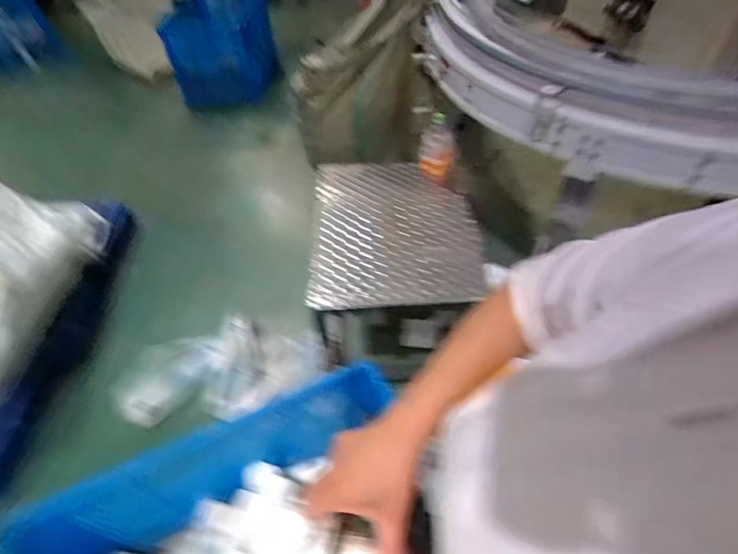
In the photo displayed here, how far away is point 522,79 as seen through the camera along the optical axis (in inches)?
48.11

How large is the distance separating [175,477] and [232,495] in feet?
0.490

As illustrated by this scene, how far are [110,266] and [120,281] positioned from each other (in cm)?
7.8

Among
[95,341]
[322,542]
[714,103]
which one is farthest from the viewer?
[95,341]

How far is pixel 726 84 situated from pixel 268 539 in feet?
5.182

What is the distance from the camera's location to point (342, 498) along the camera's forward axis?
37.4 cm

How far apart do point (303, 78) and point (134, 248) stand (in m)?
1.164

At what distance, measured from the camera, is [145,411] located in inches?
54.80

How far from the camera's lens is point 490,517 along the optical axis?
0.246 m

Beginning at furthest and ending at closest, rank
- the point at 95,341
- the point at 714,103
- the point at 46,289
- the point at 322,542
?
1. the point at 95,341
2. the point at 46,289
3. the point at 714,103
4. the point at 322,542

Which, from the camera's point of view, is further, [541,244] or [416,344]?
[416,344]

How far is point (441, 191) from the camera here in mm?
1501

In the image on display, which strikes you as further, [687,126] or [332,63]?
[332,63]

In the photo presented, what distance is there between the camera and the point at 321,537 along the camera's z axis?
0.390 m

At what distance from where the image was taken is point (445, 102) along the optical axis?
182.2cm

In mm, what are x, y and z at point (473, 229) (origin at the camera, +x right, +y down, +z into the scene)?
(336, -152, 1347)

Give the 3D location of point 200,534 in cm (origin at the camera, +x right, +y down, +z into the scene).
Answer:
(-40.8, 62.3, 101.6)

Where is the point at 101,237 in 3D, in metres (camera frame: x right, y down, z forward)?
(-1.222, -0.179, 1.917)

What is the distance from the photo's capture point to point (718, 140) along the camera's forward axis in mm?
991

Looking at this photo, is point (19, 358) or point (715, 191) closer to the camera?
point (715, 191)

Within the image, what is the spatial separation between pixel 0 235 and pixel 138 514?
3.440 ft

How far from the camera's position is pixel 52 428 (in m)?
1.386

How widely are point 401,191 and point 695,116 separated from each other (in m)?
0.829
